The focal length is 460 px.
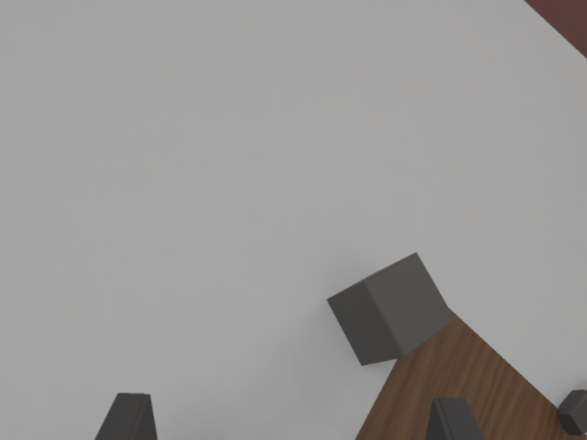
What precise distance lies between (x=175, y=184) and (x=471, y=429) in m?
0.16

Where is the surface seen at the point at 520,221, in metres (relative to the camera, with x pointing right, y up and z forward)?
(0.146, -0.001, 0.296)

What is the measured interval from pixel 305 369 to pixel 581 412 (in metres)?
0.15

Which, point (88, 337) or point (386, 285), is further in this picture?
point (386, 285)

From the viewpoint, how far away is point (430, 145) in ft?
0.94

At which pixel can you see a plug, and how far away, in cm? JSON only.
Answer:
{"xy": [574, 411], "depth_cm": 23.9}

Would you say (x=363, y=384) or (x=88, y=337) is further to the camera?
(x=363, y=384)

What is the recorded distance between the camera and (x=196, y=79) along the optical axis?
23.5cm

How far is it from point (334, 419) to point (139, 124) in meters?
0.16

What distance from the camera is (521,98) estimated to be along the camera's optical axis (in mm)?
350

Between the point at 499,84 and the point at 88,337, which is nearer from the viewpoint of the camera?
the point at 88,337

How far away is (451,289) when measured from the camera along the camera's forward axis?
251 mm

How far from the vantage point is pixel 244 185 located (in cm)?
22.3

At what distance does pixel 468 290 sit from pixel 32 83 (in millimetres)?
238

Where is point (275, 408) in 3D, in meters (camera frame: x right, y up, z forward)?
(-0.007, -0.077, 0.189)

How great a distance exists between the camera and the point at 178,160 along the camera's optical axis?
8.42 inches

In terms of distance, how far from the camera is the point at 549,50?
15.60 inches

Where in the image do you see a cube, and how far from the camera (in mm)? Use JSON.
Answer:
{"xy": [391, 311], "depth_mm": 189}

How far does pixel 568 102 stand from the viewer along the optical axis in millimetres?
377
